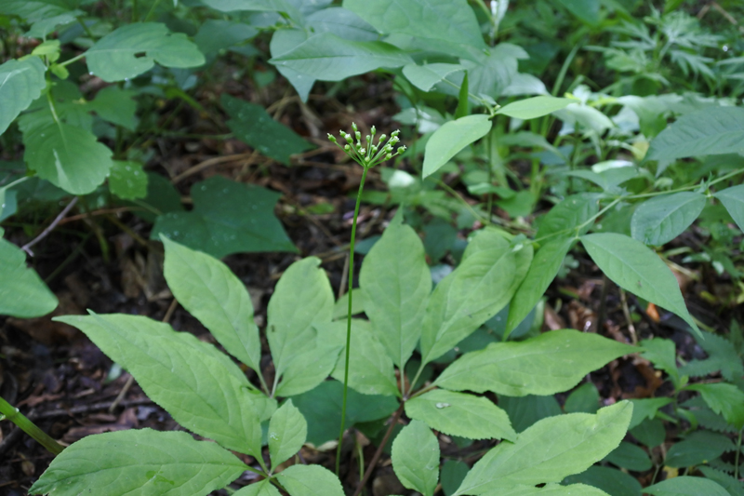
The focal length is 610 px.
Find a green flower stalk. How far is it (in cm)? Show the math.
Location: (367, 162)
Edge pixels: (337, 475), (373, 126)
Apparent span = sqrt((373 - 337)^2 + (475 - 126)^2) = 351 px
Physical span: about 16.4 cm
Depth = focal length * physical span / apparent span = 610 * 16.4 / 351 = 28.5 cm
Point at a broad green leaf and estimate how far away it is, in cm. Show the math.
Location: (179, 376)
Edge pixels: (64, 316), (259, 437)
Apparent span = sqrt((259 - 64)^2 + (437 - 316)^2) = 229 px
Physical span: about 12.0 cm
Depth = focal length * physical span / apparent span = 610 * 12.0 / 229 = 32.0 cm
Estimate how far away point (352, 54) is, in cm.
37.0
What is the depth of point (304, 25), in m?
0.425
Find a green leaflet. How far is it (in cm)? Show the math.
Location: (139, 466)
Edge pixels: (34, 483), (245, 464)
Apparent span = sqrt((245 - 34)^2 + (483 - 464)^2) = 212 px
Physical span: about 10.2 cm
Depth = focal length * physical span / apparent span = 610 * 10.2 / 212 = 29.3 cm
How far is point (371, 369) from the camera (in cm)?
37.1
